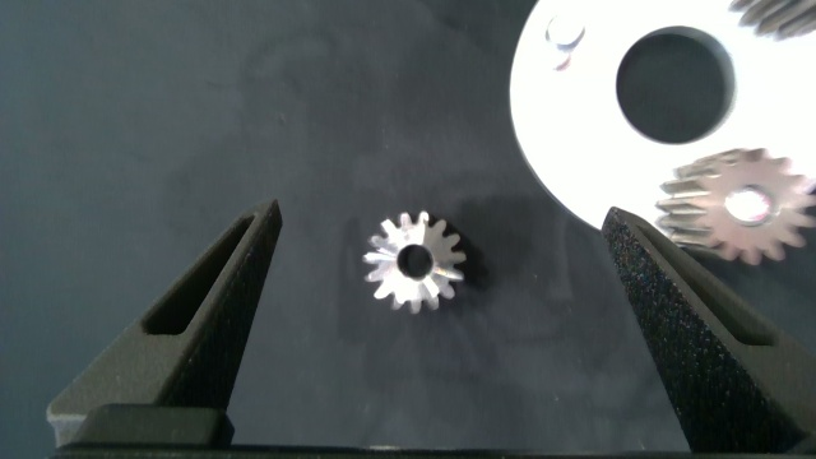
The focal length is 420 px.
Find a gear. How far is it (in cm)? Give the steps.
Location: (415, 256)
Endpoints: (408, 215), (420, 306)
Size in the image = sqrt((420 - 408)^2 + (306 - 215)^2) = 92 px
Physical size ≈ 3.8 cm
Depth = focal length * physical size / size in the image = 420 * 3.8 / 92 = 17.3 cm
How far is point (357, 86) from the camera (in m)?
0.196
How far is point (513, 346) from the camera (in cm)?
19.3
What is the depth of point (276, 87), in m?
0.201
